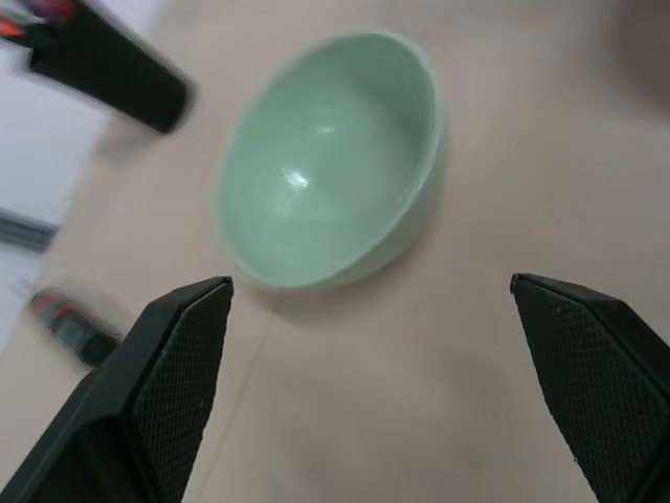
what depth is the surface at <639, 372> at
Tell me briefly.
The estimated depth of the surface at <639, 372> from the camera is 62 millimeters.

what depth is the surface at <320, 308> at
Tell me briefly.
The estimated depth of the surface at <320, 308> from the camera is 235 millimeters.

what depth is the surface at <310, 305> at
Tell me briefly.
The estimated depth of the surface at <310, 305> from the camera is 241 millimeters.

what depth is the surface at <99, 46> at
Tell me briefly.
The estimated depth of the surface at <99, 46> from the camera is 340 millimeters.

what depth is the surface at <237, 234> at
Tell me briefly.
The estimated depth of the surface at <237, 234> from the camera is 233 millimeters.

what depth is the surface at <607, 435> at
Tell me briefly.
The estimated depth of the surface at <607, 435> from the camera is 68 millimeters.

